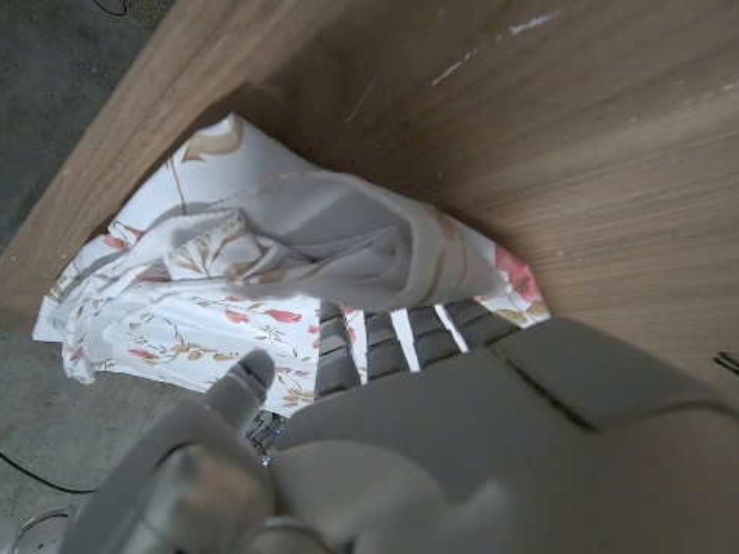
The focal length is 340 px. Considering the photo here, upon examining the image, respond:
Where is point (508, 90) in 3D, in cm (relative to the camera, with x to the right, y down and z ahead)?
(4.7, -6.0, 12.7)

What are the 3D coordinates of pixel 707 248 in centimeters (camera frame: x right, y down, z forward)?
(16.3, -1.2, 18.9)

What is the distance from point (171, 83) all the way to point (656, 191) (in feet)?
0.682

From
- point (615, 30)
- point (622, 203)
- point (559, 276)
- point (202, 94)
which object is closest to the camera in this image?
point (615, 30)

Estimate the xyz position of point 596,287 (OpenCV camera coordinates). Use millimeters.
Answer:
(140, 6, 233)

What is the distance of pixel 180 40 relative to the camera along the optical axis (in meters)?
0.117

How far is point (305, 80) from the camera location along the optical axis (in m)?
0.129

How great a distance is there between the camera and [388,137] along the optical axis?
0.492 ft

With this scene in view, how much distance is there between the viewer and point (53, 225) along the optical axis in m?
0.248

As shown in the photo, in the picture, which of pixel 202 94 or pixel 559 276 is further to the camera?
pixel 559 276

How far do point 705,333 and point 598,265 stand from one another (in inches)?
4.35

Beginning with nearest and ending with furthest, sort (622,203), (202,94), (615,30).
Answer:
(615,30) < (202,94) < (622,203)

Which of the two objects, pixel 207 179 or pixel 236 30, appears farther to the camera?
pixel 207 179

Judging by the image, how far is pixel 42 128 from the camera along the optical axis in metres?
0.734

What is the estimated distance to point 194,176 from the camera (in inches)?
5.47

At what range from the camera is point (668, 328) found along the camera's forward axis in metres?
0.262

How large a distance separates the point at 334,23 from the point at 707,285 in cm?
23.5

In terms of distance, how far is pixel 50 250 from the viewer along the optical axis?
28.7cm

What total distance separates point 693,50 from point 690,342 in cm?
23.2

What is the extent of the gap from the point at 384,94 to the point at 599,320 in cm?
23.2

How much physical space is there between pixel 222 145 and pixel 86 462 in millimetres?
986

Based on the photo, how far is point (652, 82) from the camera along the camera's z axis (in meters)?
0.122

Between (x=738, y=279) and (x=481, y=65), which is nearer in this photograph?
(x=481, y=65)
